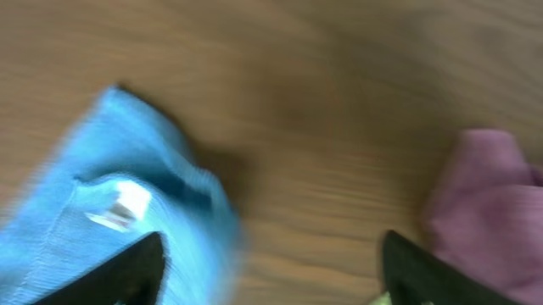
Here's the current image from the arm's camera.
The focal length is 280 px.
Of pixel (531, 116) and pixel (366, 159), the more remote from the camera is pixel (531, 116).
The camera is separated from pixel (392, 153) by 25.5 cm.
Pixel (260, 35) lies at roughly 24.0 cm from the camera.
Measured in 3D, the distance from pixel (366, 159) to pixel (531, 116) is 20.4 cm.
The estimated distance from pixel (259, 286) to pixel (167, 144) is 13.5 cm.
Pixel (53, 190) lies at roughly 19.4 cm from the camera.
